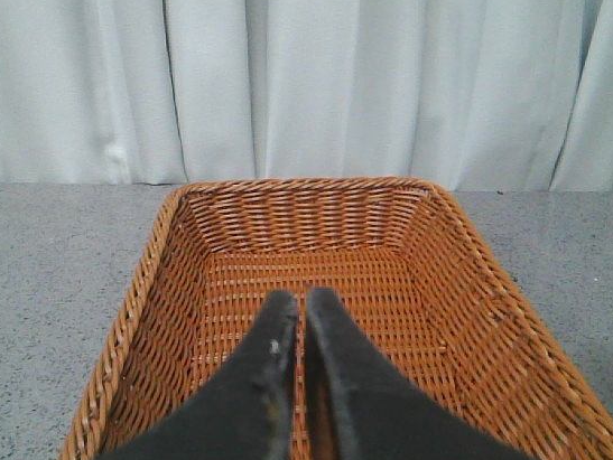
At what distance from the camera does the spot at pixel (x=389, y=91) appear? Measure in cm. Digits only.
59.4
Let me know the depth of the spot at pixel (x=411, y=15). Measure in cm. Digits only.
56.0
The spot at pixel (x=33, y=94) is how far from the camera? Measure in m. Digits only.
0.586
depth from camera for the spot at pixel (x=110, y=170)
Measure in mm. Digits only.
633
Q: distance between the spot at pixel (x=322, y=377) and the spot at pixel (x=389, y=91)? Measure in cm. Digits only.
54.6
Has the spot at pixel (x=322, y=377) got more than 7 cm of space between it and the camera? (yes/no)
Yes
